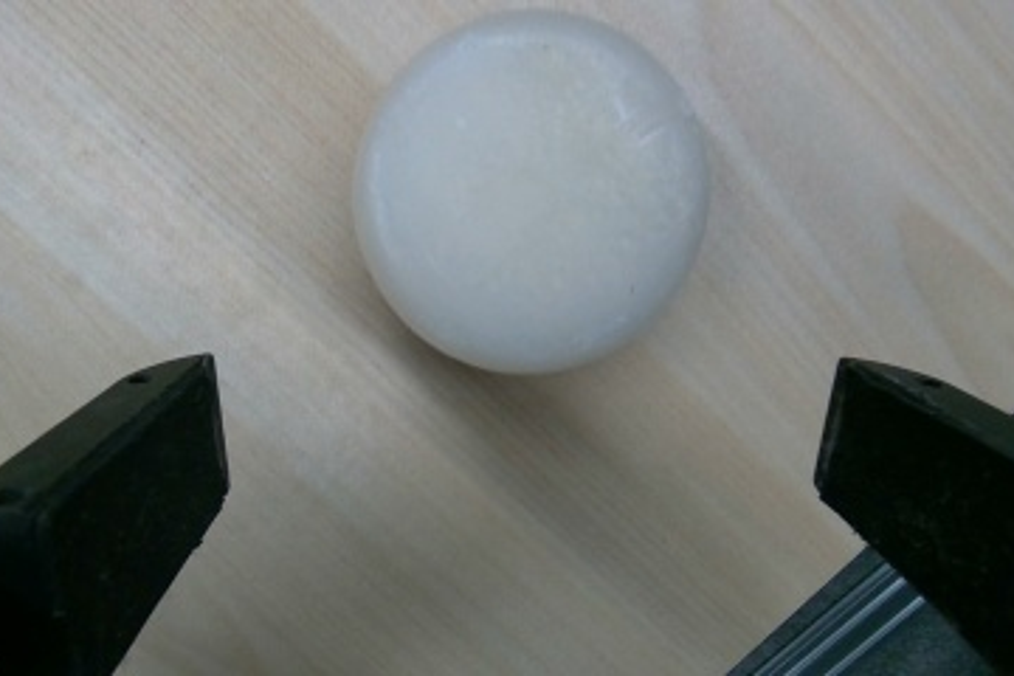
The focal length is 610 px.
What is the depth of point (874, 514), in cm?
8.1
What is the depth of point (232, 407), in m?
0.148
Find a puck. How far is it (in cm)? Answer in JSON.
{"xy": [530, 190], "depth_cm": 10.4}
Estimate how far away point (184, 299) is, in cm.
14.4
